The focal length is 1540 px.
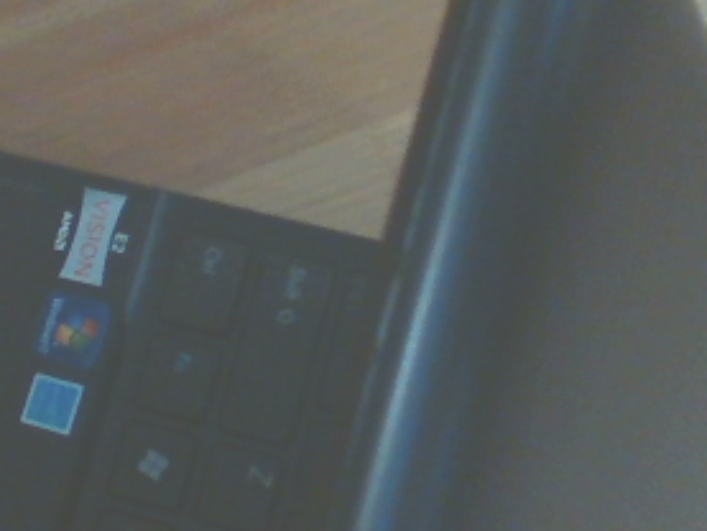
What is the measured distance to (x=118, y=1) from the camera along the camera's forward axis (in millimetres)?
337

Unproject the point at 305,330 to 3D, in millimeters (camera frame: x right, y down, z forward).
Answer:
(-9, 13, 296)

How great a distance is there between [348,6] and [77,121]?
2.55 inches

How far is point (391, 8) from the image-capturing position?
0.340 m

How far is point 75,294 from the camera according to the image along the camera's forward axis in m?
0.299

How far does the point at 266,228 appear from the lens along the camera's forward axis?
30.4cm

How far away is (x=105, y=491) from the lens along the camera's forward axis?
288 mm

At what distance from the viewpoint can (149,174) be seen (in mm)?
328

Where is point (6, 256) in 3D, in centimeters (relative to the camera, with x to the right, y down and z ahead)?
(-6.9, -0.2, 30.4)

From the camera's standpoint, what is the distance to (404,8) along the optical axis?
0.341m

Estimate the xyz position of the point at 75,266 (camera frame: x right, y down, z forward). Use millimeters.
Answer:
(-55, 0, 301)

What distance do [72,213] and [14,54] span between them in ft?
0.159

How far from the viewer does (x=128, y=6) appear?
1.105ft

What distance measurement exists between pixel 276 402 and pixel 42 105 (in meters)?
0.089

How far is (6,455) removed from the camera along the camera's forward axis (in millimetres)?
292
